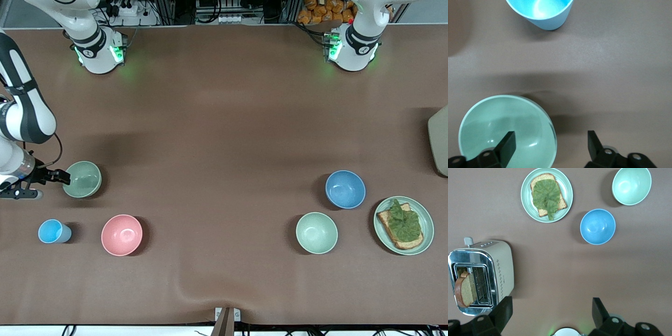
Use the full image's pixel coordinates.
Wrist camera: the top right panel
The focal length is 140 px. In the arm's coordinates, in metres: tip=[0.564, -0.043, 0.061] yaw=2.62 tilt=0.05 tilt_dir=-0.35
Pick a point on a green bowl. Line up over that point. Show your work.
Green bowl: pixel (500, 129)
Where the gripper would land: (553, 125)
Gap right in the image ≈ -0.094 m
Gap up in the image ≈ -0.024 m
Image right, in the arm's axes = (cos(yaw), sin(yaw)) = (cos(2.62), sin(2.62)) = (-0.867, 0.498)
Image up, in the arm's axes = (-sin(yaw), cos(yaw)) = (-0.498, -0.867)
Move = gap right · image right + gap up · image up = -0.094 · (-0.867, 0.498) + (-0.024) · (-0.498, -0.867) = (0.093, -0.026) m
Goal = tip + move = (0.564, -0.043) + (0.093, -0.026) = (0.657, -0.069) m
Distance to move = √(0.093² + (-0.026)²) = 0.097 m
Already lined up (within 0.02 m)? 0.097 ≥ 0.02, so no
